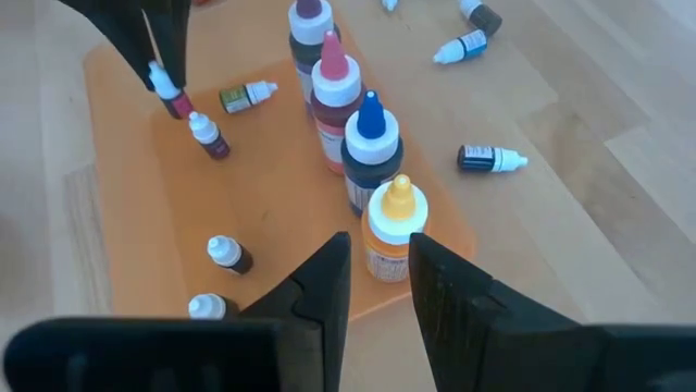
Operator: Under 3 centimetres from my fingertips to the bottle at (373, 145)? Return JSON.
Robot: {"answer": false}
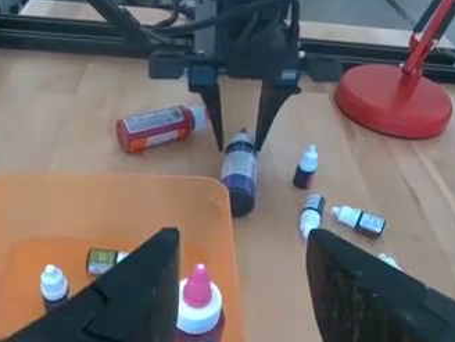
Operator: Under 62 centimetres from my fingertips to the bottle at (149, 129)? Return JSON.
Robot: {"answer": true}
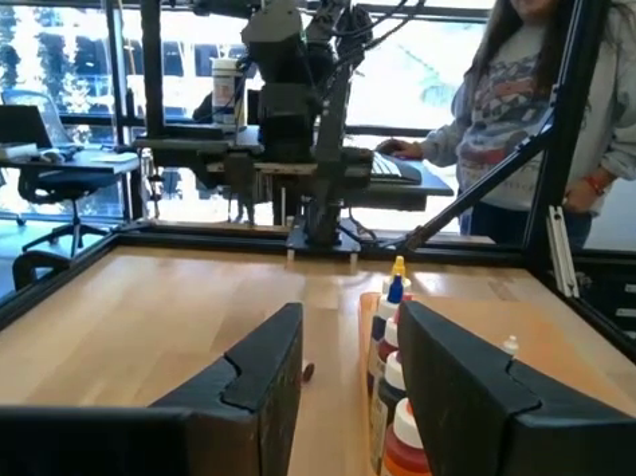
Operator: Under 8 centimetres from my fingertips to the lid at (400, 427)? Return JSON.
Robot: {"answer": false}
